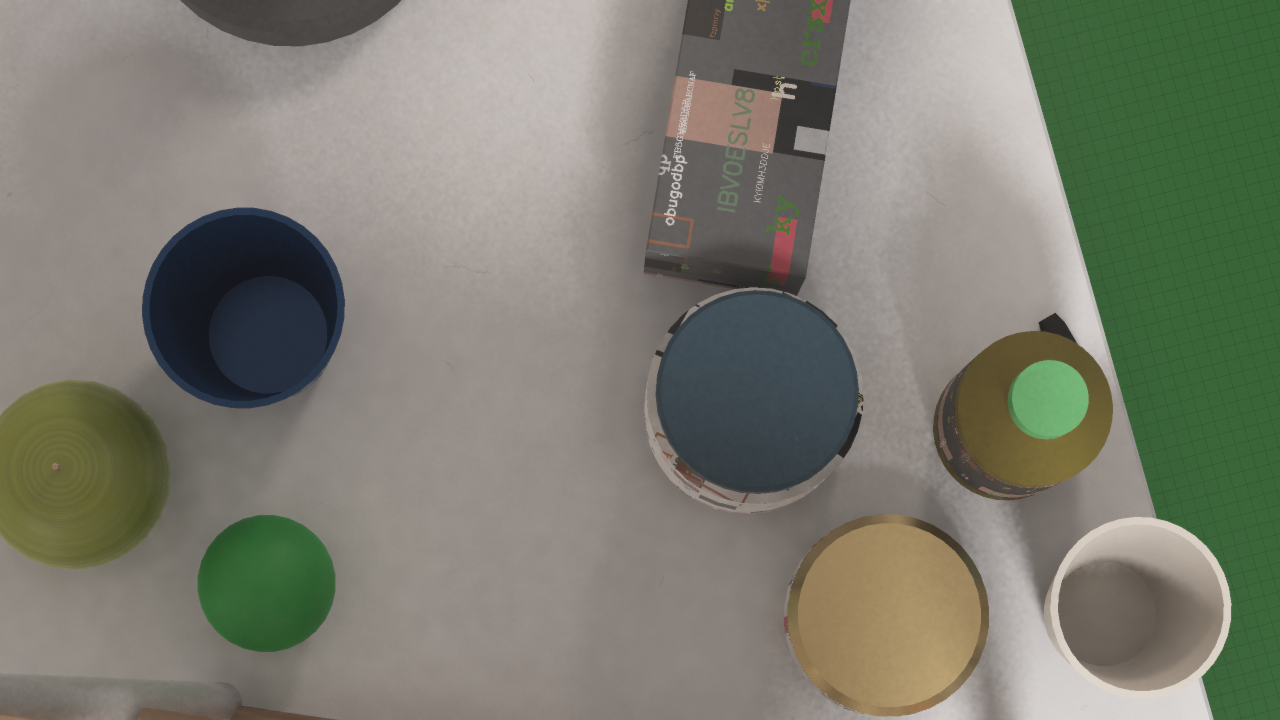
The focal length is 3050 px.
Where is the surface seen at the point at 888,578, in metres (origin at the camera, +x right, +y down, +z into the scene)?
(0.104, 0.092, 1.281)

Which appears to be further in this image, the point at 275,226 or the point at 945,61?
the point at 945,61

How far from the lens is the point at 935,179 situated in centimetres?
133.6

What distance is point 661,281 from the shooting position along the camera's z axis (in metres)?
1.329

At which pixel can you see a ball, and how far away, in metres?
[266, 583], 1.255 metres

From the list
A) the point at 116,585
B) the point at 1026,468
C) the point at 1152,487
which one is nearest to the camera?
the point at 1026,468

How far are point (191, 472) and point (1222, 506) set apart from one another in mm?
834

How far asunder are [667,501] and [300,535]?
0.161 m

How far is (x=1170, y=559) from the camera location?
49.73 inches

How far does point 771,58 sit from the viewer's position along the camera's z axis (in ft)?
4.164

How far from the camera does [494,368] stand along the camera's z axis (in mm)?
1324

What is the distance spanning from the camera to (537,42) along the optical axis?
134.0 centimetres

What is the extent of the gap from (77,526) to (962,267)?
0.395 m

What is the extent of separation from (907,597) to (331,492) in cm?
25.2

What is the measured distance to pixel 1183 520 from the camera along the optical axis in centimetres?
193.1

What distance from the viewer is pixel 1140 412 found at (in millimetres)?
1938

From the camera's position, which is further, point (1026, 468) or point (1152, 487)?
point (1152, 487)

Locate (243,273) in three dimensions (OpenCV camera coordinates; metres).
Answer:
(-0.170, -0.037, 1.312)

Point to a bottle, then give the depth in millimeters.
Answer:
(1023,416), 1191 millimeters
